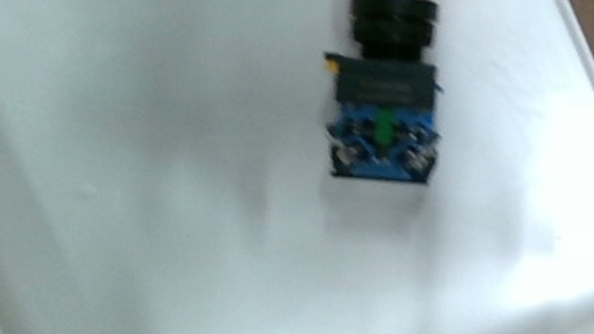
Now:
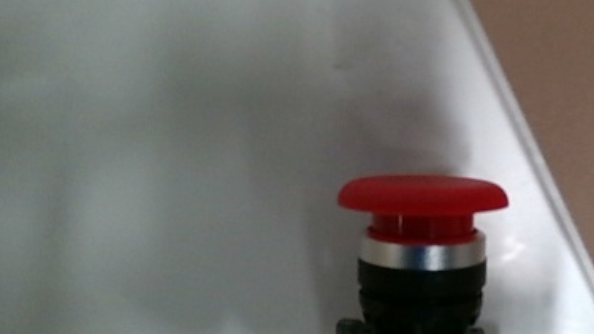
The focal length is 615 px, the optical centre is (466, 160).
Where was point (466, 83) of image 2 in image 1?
out of view
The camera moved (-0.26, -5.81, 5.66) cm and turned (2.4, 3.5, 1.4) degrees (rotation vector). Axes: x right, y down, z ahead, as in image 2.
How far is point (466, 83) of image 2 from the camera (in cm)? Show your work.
Match in image 1: out of view, so can't triangulate
Estimated depth ≈ 18.3 cm
